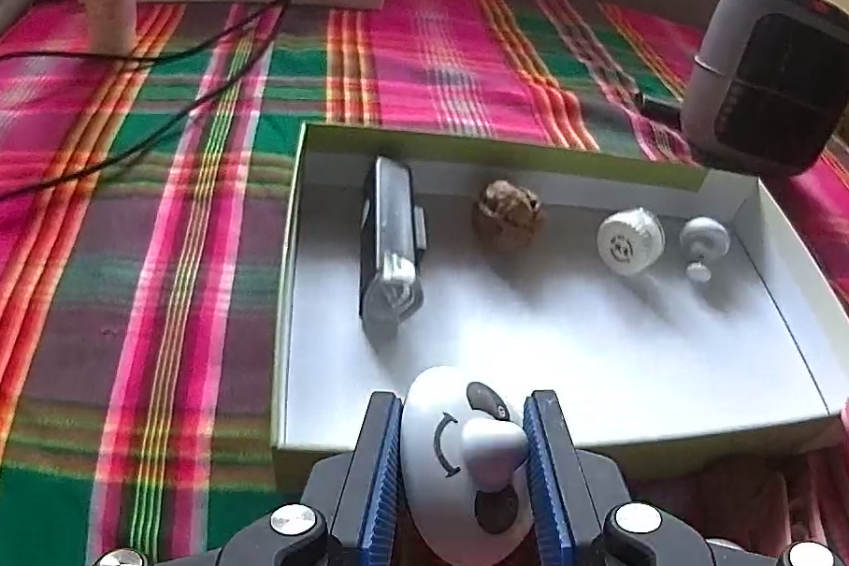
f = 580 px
Operator: how wide would u say the white cap at (630, 239) is
A. 2 cm
B. 3 cm
Robot: B. 3 cm
Operator: Along the viewing direction, how far away is the plaid cloth at (7, 396)?
A. 7 cm
B. 33 cm
C. 70 cm
D. 15 cm
Robot: D. 15 cm
Operator: How far is the white panda toy at (464, 446) from where the picture was taken?
A. 11 cm
B. 21 cm
Robot: A. 11 cm
Operator: The white cap at (630, 239) is how far from the camera?
A. 54 cm
B. 24 cm
C. 117 cm
D. 255 cm
Robot: B. 24 cm
